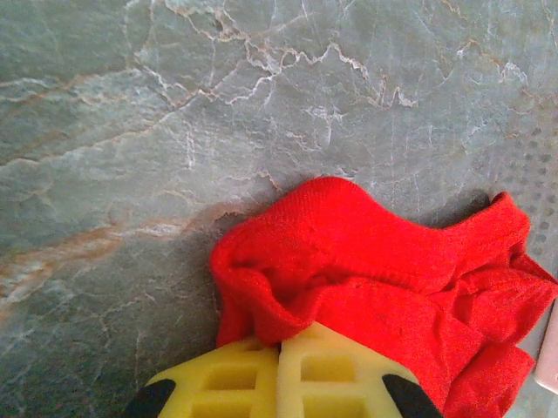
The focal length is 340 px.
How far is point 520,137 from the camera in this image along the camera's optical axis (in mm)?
200

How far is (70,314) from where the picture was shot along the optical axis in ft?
0.213

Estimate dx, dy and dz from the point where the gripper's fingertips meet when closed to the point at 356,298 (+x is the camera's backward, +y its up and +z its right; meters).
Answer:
(-0.006, 0.009, 0.023)

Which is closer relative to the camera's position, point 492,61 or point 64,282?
point 64,282

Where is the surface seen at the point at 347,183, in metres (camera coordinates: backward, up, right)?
(-0.096, 0.007, 0.020)

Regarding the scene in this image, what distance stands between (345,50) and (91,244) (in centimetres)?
8.3

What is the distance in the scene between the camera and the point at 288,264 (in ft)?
0.279

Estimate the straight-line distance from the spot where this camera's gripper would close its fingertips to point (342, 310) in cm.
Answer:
1.9

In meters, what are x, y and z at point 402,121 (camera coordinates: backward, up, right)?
(-0.122, 0.032, 0.046)

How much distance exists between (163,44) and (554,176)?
312 millimetres

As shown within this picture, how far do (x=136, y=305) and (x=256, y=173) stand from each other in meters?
0.041

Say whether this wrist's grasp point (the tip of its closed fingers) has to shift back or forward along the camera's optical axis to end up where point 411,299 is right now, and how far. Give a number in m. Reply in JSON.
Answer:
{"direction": "forward", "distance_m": 0.025}

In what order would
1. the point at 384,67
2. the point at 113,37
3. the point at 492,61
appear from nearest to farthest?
the point at 113,37 < the point at 384,67 < the point at 492,61

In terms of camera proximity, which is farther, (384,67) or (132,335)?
(384,67)

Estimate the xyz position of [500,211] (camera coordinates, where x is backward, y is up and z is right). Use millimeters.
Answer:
(-168, -1, 112)

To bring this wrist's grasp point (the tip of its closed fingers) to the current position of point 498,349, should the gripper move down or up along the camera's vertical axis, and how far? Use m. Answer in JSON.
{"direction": "down", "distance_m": 0.032}

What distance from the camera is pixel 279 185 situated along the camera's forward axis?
9.2 centimetres

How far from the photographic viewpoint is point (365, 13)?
100mm

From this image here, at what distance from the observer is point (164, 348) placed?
79 mm

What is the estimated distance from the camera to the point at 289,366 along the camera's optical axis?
6.7cm

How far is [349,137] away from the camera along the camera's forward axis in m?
0.105

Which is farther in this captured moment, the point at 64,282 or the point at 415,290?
the point at 415,290

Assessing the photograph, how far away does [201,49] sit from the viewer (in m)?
0.072

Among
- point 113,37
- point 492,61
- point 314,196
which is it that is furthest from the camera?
point 492,61

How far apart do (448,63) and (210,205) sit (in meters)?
0.115

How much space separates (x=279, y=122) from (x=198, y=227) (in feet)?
0.110

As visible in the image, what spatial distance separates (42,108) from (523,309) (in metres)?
0.212
